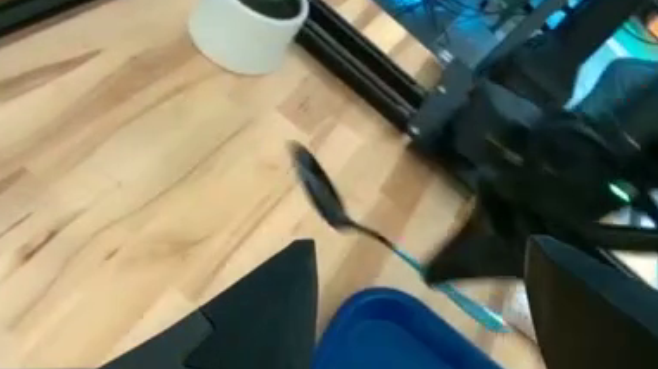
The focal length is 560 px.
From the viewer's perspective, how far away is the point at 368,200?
0.552 meters

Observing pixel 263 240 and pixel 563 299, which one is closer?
pixel 563 299

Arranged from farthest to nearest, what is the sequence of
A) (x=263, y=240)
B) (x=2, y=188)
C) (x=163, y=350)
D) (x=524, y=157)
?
(x=263, y=240), (x=2, y=188), (x=524, y=157), (x=163, y=350)

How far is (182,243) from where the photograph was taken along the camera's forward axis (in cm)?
43.0

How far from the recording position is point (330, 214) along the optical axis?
0.517 metres

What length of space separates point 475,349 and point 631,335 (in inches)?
17.61

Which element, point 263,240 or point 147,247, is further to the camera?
point 263,240

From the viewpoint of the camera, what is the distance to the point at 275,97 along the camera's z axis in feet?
1.864

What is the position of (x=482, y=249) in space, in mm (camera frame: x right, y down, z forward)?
(99, 41, 354)

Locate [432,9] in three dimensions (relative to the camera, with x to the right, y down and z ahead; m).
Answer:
(0.495, -0.834, 2.604)

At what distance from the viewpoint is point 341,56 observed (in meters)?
0.636

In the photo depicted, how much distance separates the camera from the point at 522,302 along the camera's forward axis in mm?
564

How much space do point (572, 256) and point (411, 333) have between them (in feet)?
1.354

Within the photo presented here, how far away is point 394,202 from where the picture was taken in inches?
22.39

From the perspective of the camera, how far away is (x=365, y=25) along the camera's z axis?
0.721 meters

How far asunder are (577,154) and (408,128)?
0.334 metres

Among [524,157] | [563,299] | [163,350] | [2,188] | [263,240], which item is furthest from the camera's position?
[263,240]

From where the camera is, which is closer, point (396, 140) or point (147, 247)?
point (147, 247)

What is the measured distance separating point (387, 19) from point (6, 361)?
1.957 feet

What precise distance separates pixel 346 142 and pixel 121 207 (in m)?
0.242

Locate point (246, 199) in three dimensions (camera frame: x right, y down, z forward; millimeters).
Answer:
(-69, 12, 481)

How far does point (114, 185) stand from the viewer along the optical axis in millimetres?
428

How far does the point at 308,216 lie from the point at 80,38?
0.246 m
